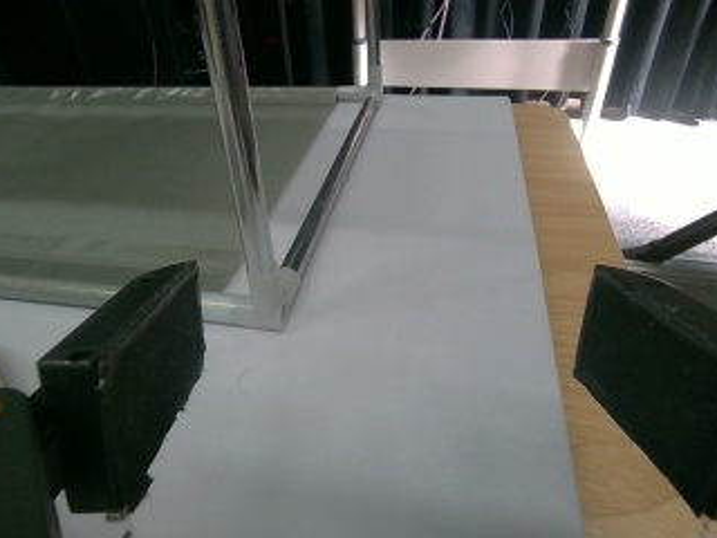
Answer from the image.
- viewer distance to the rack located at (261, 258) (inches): 6.6
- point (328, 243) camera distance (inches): 9.1
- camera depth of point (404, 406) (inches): 6.1
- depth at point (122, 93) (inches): 16.8
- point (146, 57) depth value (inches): 60.2
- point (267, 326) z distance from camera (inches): 7.2
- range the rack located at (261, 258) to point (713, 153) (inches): 69.2
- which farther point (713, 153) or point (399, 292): point (713, 153)
